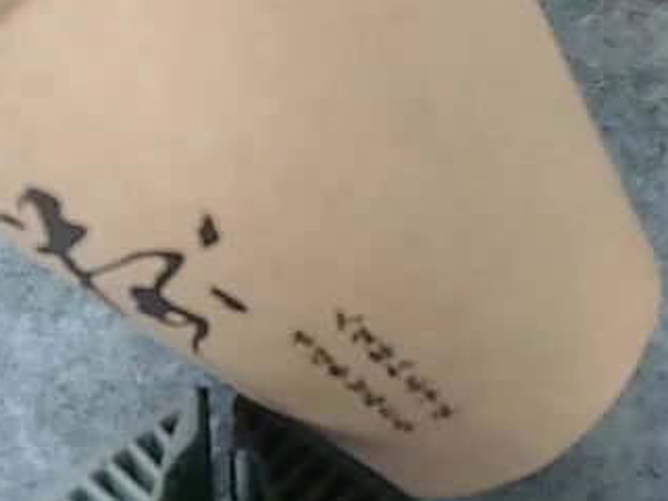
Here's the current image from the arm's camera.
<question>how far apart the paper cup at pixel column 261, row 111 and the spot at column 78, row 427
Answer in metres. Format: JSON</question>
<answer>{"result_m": 0.077}</answer>
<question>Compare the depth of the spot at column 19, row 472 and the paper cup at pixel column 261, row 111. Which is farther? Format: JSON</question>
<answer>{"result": "spot at column 19, row 472"}</answer>
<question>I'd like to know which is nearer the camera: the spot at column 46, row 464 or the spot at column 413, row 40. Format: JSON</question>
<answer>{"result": "spot at column 413, row 40"}</answer>
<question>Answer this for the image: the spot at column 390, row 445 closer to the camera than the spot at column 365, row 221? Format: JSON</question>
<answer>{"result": false}</answer>
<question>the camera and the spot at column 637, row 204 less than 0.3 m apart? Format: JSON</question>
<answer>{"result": true}</answer>
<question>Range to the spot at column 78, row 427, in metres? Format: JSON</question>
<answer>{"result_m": 0.136}</answer>
